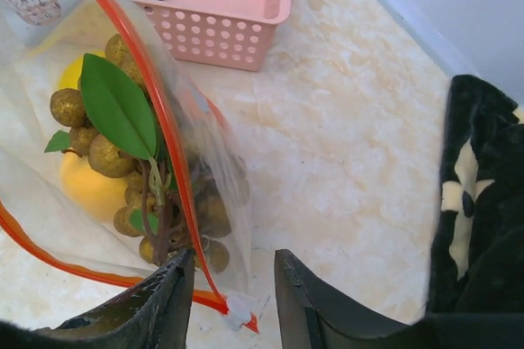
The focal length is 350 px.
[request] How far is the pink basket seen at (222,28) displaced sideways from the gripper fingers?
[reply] 1.6 cm left
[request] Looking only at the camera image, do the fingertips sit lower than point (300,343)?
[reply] no
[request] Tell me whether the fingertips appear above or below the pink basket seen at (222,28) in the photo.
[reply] below
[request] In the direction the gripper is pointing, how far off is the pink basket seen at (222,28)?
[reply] 27.8 cm
